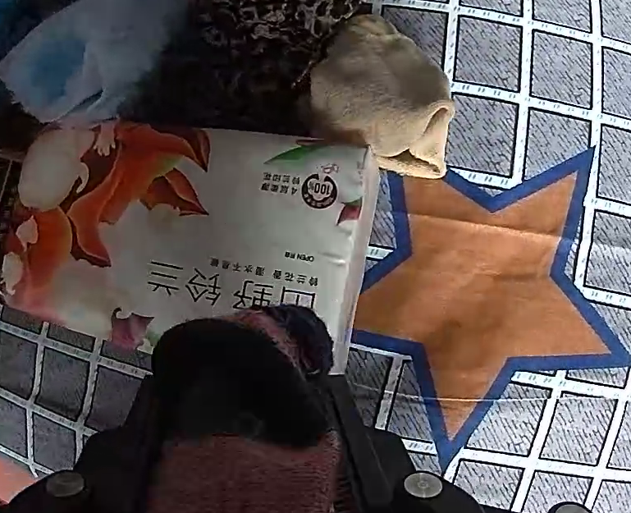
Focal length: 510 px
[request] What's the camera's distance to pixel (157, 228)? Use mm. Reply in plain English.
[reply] Estimated at 181 mm.
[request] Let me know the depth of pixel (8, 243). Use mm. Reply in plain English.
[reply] It's roughly 195 mm from the lens.
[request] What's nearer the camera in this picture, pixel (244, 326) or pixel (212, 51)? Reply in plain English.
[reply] Should be pixel (244, 326).
